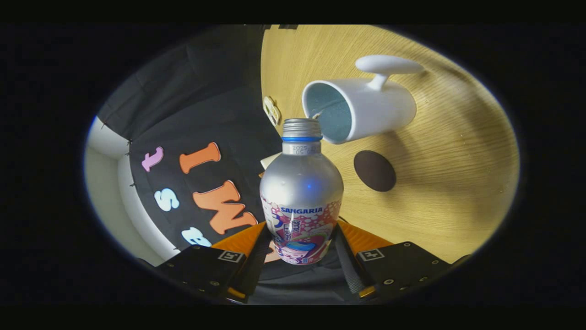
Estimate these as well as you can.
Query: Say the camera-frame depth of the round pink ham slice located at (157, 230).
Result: This image doesn't seem to have a round pink ham slice in it.
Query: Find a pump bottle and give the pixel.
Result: I can't spot any pump bottle.
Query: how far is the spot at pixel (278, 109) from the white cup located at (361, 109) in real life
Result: roughly 0.427 m
